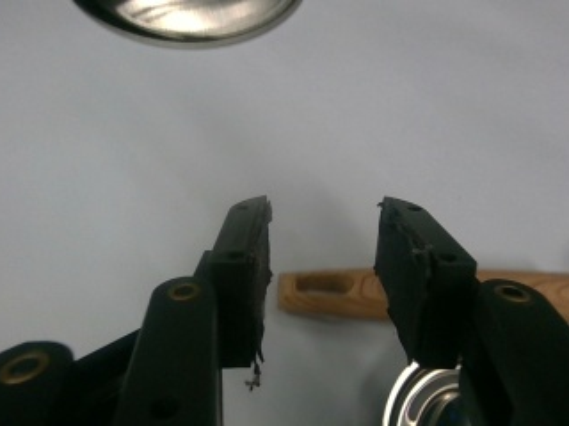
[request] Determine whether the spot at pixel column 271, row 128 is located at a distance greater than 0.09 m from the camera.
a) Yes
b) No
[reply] a
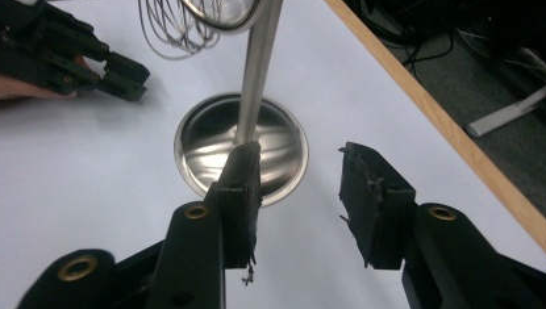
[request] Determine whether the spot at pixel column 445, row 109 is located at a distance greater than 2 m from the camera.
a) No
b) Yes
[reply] a
